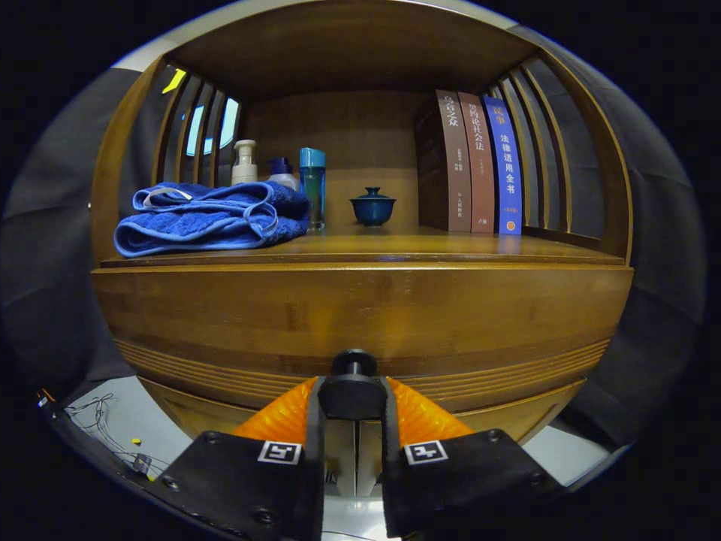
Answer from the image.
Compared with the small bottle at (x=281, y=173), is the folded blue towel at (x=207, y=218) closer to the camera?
Yep
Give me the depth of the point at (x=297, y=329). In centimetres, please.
About 15.1 cm
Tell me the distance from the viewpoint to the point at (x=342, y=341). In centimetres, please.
About 15.4 cm
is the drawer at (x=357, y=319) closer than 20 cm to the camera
Yep
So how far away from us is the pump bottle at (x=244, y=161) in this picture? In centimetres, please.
About 33.8 cm
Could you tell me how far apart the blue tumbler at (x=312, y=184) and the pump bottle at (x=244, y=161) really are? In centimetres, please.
About 13.6 cm
